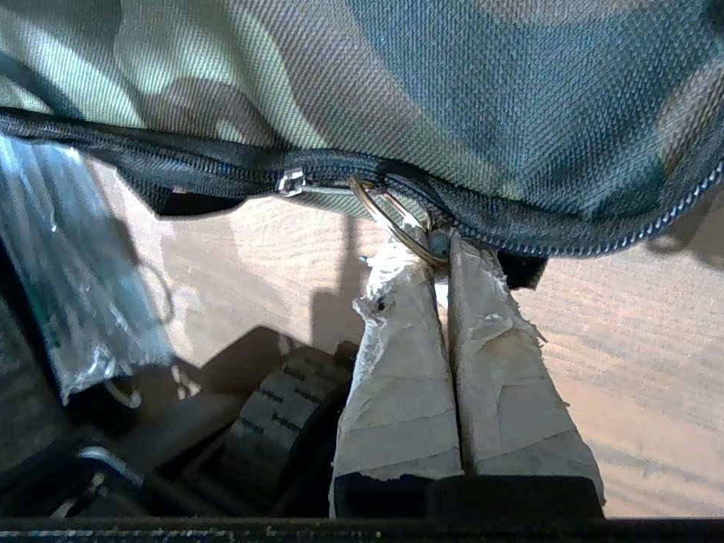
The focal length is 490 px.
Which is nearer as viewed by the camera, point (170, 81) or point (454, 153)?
point (454, 153)

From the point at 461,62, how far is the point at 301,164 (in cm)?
4.8

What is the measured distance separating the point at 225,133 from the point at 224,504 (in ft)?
0.897

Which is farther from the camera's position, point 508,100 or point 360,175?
point 360,175

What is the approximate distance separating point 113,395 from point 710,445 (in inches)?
29.75

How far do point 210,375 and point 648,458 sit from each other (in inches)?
19.22

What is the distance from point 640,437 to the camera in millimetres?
299

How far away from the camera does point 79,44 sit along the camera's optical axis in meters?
0.150

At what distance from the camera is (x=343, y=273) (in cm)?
38.9

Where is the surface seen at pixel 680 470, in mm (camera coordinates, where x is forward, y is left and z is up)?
(293, -202, -126)

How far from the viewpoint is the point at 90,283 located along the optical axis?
0.567 meters

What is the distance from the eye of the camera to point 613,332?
0.278m

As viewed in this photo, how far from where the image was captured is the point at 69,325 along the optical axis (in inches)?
23.49

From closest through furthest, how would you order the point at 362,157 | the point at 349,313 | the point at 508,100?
the point at 508,100 < the point at 362,157 < the point at 349,313

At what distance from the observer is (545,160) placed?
0.096 meters

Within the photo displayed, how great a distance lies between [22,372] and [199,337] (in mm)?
236

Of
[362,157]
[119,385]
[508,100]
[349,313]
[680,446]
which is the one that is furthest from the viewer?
[119,385]

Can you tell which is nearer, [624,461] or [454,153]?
[454,153]

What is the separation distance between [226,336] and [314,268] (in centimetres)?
19.4

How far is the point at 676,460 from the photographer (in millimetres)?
291

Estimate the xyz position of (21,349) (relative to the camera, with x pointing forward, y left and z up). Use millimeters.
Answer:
(622, 416, -96)

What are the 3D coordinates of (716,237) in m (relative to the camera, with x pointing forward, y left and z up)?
(0.225, -0.173, 0.016)

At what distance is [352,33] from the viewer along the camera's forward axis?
0.335 feet
